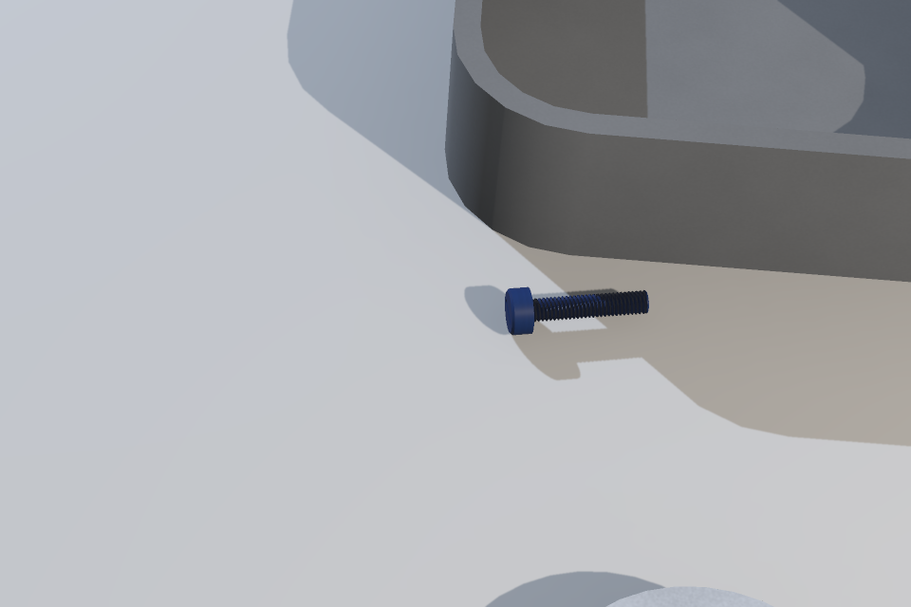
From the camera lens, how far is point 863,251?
0.41 m

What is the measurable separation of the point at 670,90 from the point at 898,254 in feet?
0.27

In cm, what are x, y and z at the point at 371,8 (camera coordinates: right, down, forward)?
(-2.4, -8.5, 47.7)

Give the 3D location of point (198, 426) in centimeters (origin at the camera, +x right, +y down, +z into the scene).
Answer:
(-5.9, 2.8, 38.2)

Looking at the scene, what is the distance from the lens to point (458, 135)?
16.47 inches

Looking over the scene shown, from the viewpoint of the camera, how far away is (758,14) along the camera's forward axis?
479mm

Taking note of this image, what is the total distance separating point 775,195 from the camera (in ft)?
1.31

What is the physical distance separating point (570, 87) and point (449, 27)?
0.139 ft

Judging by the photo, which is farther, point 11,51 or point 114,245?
point 11,51

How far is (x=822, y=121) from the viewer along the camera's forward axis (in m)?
0.45

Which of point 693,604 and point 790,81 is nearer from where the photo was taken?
point 693,604

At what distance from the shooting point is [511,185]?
409mm

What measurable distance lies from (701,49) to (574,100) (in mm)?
43

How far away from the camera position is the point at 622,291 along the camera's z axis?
1.361 ft

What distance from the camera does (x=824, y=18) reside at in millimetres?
480

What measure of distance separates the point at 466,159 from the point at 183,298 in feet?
0.26

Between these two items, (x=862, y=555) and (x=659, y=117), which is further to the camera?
(x=659, y=117)

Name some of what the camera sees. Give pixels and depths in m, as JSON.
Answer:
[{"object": "bolt", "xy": [567, 307], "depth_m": 0.401}]
